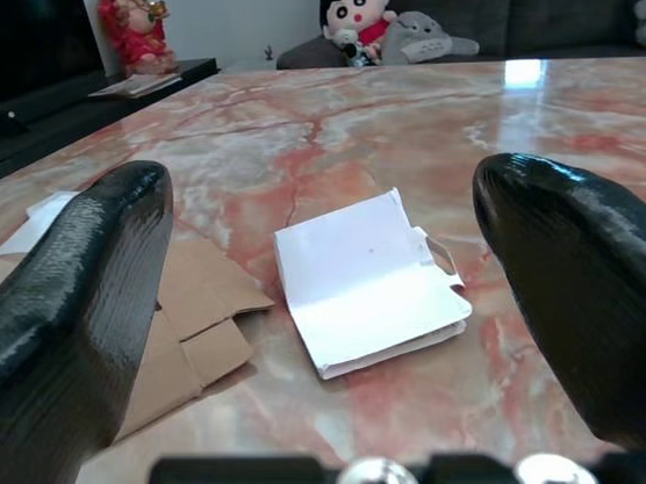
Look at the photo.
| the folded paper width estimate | 9.3 cm |
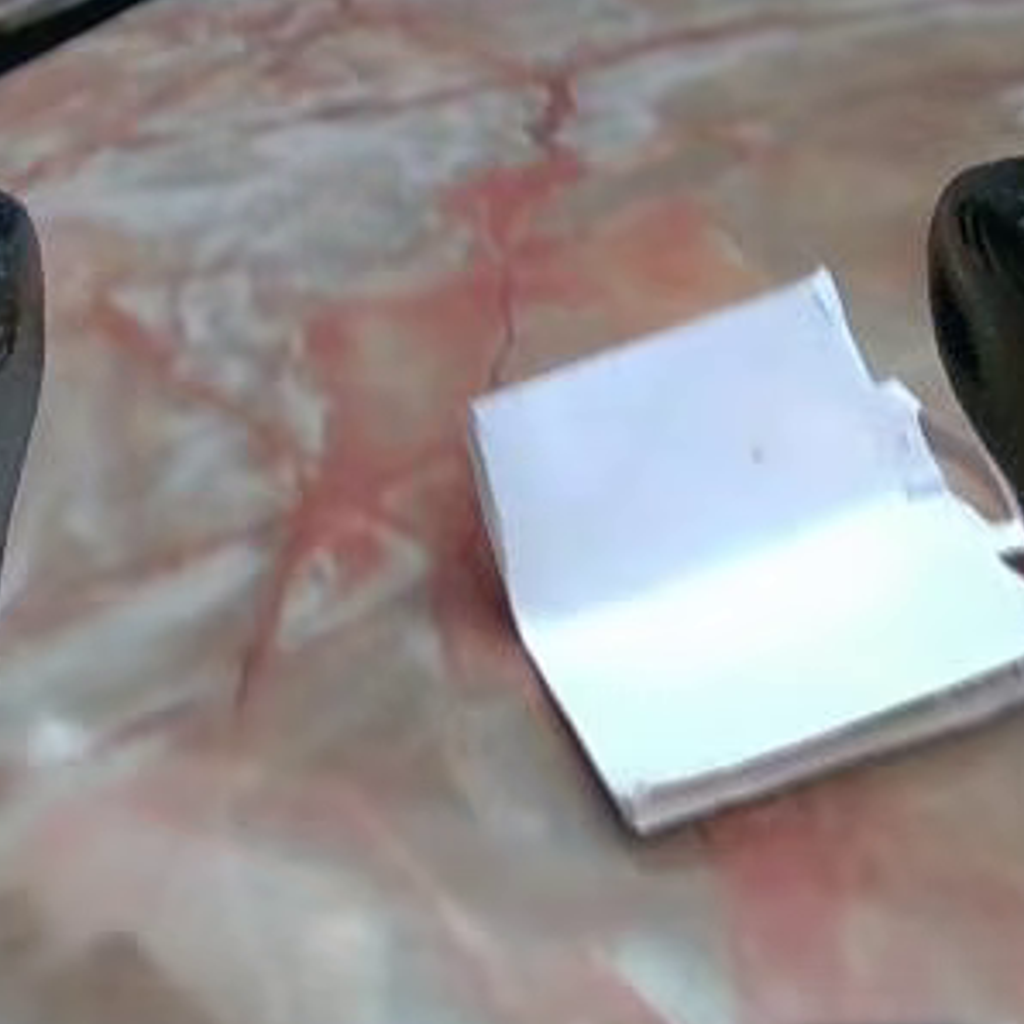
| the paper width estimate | 9.2 cm |
